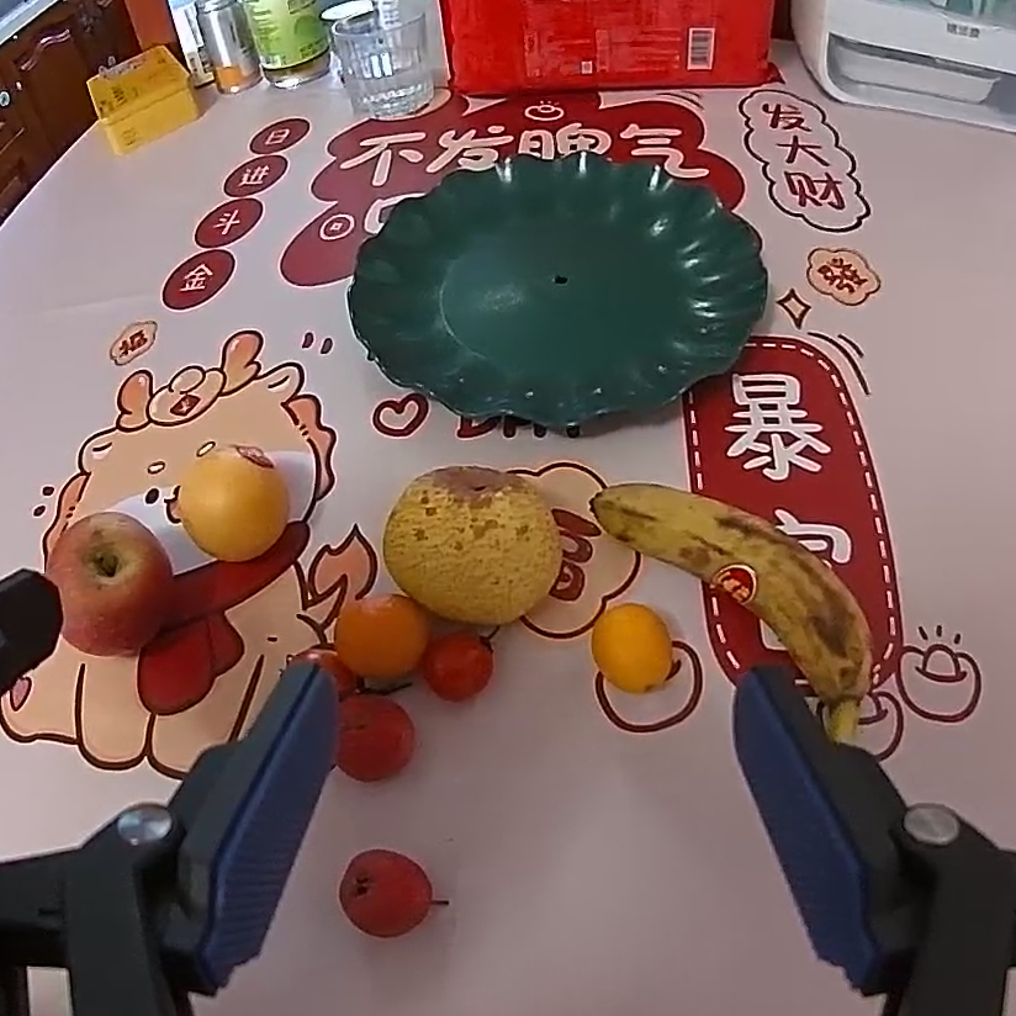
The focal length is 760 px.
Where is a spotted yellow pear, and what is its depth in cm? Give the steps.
Position in the image: (472, 548)
Edges: (384, 527), (563, 565)
Size in the image = sqrt((563 - 384)^2 + (565 - 527)^2) = 183 px
Actual size: about 7.2 cm
Distance = focal length * actual size / size in the image = 760 * 7.2 / 183 = 29.9 cm
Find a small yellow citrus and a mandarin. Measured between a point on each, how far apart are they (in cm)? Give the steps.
Small yellow citrus: pixel (631, 646), depth: about 28.5 cm
Mandarin: pixel (380, 636), depth: about 28.5 cm
Gap in the image plane: about 9.8 cm
Depth gap = 28.5 - 28.5 = 0.0 cm
Straight-line distance = sqrt(gap in the image plane^2 + depth gap^2) = sqrt(9.8^2 + 0.0^2) = 9.8 cm
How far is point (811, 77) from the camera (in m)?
0.613
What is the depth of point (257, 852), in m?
0.080
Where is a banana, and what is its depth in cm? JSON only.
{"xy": [747, 572], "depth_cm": 29.6}
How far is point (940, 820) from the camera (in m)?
0.073
